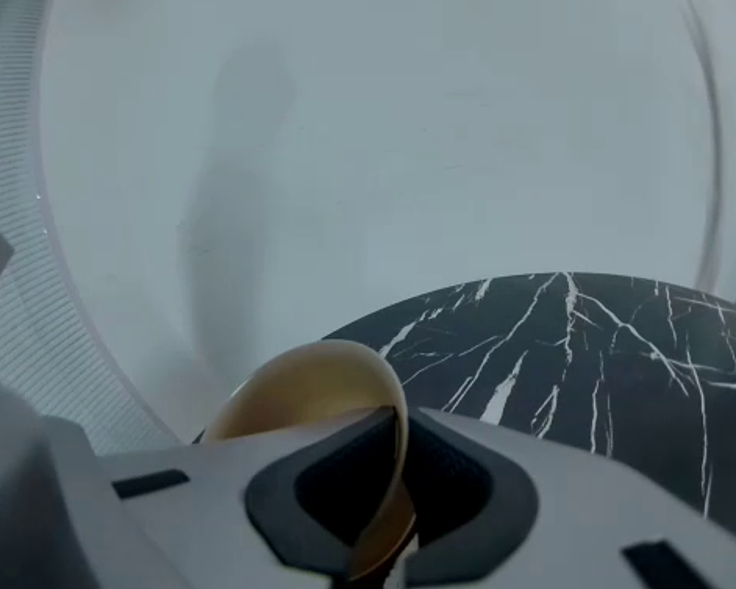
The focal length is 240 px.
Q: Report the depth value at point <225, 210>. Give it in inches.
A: 23.3 inches
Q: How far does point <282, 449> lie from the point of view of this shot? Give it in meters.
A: 0.067 meters
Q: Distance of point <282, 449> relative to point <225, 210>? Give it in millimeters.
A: 699 millimeters
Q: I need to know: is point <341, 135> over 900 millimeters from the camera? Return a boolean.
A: false
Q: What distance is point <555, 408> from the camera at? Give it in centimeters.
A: 14.5 centimeters
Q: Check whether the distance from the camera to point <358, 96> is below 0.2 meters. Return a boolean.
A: false
